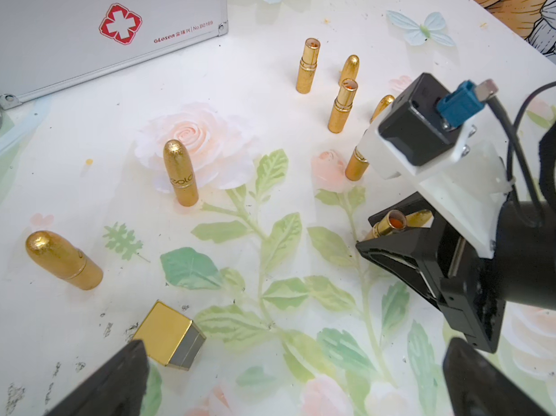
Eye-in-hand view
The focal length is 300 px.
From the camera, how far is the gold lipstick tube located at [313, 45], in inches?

About 13.1 in

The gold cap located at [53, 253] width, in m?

About 0.020 m

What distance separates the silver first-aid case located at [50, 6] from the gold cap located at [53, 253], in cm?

About 21.1 cm

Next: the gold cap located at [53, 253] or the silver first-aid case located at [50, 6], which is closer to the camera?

The gold cap

